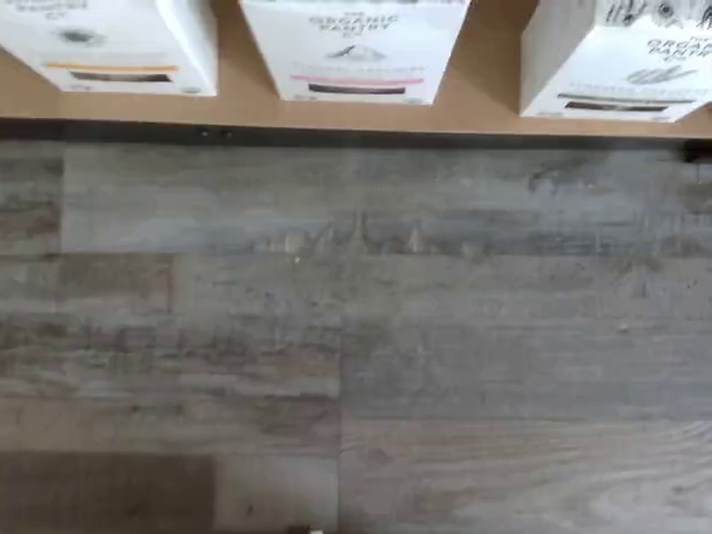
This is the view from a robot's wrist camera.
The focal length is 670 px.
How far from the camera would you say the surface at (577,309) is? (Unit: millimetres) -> 592
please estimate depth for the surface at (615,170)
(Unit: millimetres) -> 600
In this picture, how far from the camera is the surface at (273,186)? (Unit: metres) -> 0.596
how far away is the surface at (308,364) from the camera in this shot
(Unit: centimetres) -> 58.6
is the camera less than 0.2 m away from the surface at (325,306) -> No
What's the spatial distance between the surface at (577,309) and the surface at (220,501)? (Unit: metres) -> 0.352
